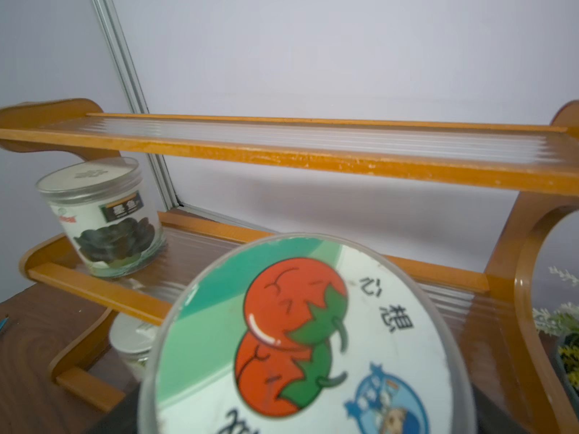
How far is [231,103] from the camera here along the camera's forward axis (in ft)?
1.59

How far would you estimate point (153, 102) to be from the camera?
1.972ft

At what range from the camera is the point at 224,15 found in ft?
1.37

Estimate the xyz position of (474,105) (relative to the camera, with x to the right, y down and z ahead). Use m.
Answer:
(0.234, -0.131, 0.302)

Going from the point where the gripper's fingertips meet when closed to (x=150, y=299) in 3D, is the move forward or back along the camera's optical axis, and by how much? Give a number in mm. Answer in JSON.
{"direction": "forward", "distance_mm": 138}

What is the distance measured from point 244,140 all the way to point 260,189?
0.39 metres

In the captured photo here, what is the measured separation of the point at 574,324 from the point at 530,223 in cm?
10.6

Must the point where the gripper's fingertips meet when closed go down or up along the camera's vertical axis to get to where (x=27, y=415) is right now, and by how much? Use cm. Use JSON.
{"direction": "down", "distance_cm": 18.2}

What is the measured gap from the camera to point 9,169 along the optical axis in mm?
485

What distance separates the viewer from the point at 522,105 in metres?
0.28

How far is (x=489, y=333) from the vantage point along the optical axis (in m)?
0.19

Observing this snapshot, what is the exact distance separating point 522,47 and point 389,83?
0.452ft

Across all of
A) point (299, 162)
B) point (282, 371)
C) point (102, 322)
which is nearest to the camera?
point (282, 371)

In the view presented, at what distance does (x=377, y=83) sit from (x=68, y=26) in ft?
2.08

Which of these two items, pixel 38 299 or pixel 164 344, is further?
pixel 38 299

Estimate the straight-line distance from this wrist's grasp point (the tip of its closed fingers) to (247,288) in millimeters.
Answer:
34

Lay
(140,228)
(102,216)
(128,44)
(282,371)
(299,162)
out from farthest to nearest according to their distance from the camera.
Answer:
(128,44) > (140,228) > (102,216) > (299,162) > (282,371)

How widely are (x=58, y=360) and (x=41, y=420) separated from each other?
6.2 centimetres

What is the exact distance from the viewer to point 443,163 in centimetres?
10.1

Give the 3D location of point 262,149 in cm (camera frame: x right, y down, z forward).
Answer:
(-1.4, -3.4, 13.2)

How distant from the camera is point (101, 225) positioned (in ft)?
0.78

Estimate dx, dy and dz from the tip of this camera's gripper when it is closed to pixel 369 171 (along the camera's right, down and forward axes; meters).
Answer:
(0.035, -0.071, 0.017)

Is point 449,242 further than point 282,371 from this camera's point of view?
Yes

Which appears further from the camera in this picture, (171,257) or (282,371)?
(171,257)

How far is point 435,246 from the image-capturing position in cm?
40.0

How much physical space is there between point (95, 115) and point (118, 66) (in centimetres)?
40.0

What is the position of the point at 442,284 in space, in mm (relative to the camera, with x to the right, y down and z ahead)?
(146, 60, 229)
